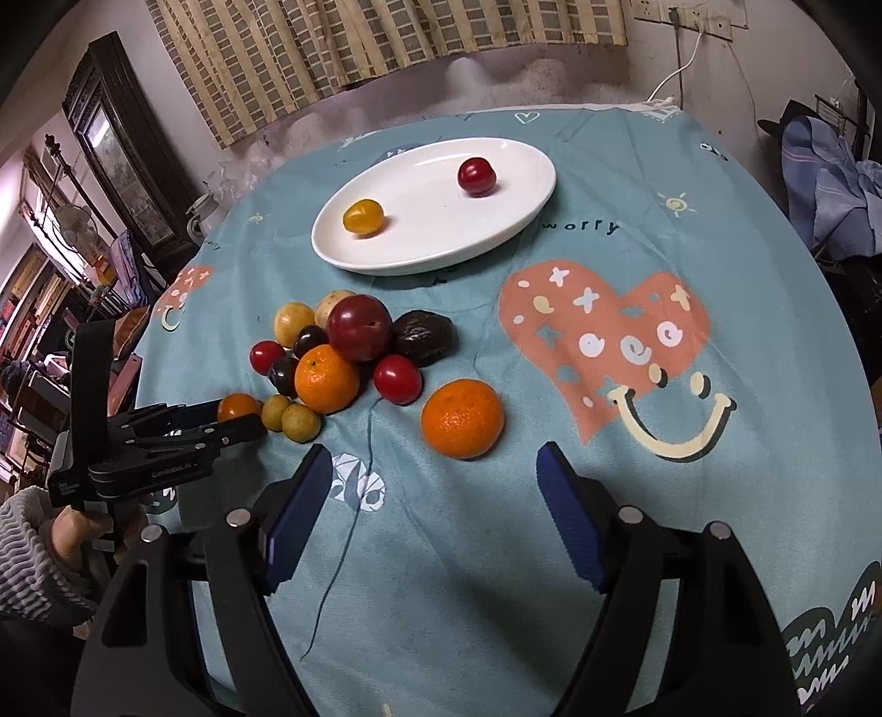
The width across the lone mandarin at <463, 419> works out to 0.043 meters.
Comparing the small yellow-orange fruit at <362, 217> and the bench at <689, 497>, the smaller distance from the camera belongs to the bench.
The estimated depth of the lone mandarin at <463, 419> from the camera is 0.167 meters.
